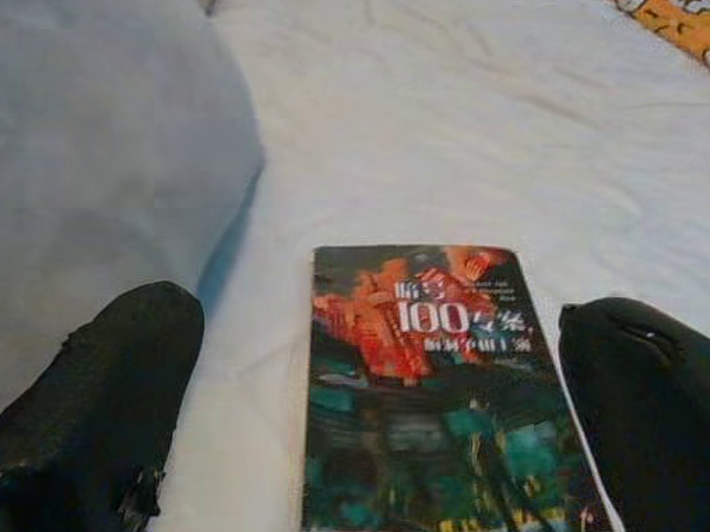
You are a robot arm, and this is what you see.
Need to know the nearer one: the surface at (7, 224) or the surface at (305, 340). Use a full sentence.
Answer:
Between the surface at (7, 224) and the surface at (305, 340), the lens is nearest to the surface at (7, 224).
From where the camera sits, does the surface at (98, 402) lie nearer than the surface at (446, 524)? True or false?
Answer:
true
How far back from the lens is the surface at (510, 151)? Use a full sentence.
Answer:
The camera is separated from the surface at (510, 151) by 568 millimeters.
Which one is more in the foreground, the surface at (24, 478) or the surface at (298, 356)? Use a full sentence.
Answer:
Depth-wise, of the surface at (24, 478) and the surface at (298, 356), the nearer is the surface at (24, 478).
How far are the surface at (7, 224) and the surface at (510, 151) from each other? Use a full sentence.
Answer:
Measured point to point, the surface at (7, 224) and the surface at (510, 151) are 473 millimeters apart.
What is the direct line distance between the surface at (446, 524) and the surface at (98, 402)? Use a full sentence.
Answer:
The surface at (98, 402) lies at a distance from the surface at (446, 524) of about 238 millimeters.
